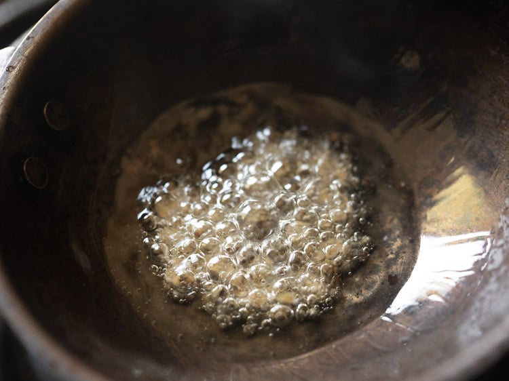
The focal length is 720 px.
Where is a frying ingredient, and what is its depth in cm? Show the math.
Position in the image: (260, 228)
Opposite edges: (157, 265), (360, 194)
Apparent span = sqrt((360 - 157)**2 + (265 - 194)**2) = 215 px
Actual span ~ 8.3 cm
Depth = focal length * actual span / apparent span = 720 * 8.3 / 215 = 27.8 cm
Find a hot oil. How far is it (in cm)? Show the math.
Position in the image: (186, 163)
Opposite edges: (107, 228), (417, 228)
Apparent span = 417 - 107 = 310 px
Actual span ~ 11.9 cm
Depth = focal length * actual span / apparent span = 720 * 11.9 / 310 = 27.6 cm
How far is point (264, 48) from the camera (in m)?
0.30
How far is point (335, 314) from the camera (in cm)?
26.2
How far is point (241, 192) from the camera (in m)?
0.29
